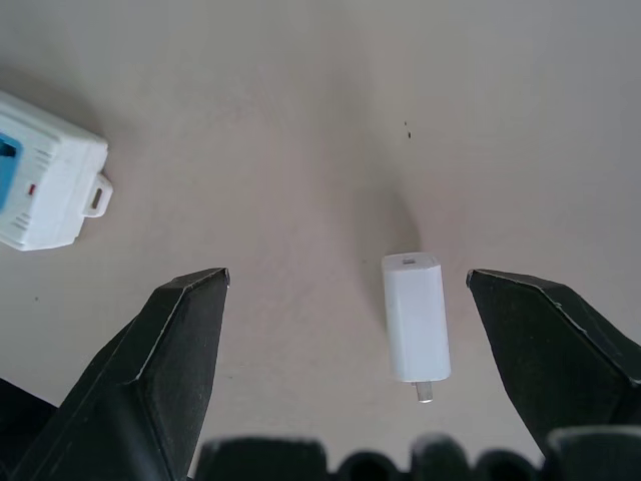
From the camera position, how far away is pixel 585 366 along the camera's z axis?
6.4 centimetres

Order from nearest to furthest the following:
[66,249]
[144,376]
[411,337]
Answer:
[144,376], [411,337], [66,249]

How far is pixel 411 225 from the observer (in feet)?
0.56

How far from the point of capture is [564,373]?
0.07 m

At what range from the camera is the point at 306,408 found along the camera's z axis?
0.638 ft

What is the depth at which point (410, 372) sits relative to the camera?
5.78 inches

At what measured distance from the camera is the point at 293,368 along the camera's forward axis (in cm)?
19.2

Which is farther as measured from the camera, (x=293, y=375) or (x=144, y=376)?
(x=293, y=375)

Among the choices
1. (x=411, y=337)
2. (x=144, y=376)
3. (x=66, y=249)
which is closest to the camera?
(x=144, y=376)

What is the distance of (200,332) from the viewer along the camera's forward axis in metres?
0.08

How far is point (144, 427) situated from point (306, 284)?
0.414 ft

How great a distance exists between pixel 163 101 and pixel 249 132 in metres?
0.04

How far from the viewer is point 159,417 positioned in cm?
6.3

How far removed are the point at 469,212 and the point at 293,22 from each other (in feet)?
0.36

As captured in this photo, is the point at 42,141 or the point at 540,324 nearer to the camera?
the point at 540,324

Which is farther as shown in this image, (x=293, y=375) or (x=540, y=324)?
(x=293, y=375)

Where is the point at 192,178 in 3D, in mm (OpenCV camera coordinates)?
(-57, -28, 184)

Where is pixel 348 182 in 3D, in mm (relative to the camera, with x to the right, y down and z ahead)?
(14, -25, 173)

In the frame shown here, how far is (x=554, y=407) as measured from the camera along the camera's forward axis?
0.234ft

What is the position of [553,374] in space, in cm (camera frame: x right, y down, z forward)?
(4.3, 2.5, 7.1)

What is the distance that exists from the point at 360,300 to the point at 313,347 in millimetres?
32

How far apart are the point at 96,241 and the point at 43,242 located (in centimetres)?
2.2
